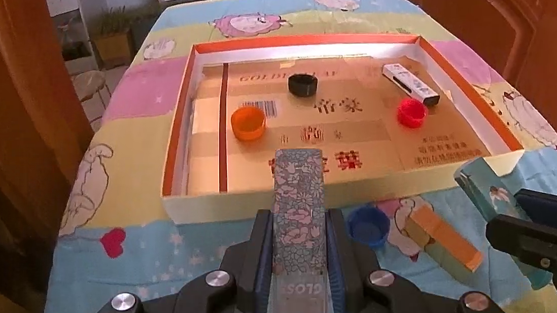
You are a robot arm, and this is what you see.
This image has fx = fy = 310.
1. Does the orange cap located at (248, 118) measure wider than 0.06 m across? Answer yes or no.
no
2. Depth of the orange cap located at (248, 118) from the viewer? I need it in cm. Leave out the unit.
27.0
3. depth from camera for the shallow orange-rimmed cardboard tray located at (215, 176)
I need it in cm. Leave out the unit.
24.1
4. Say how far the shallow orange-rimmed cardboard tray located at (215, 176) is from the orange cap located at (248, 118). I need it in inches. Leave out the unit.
2.3
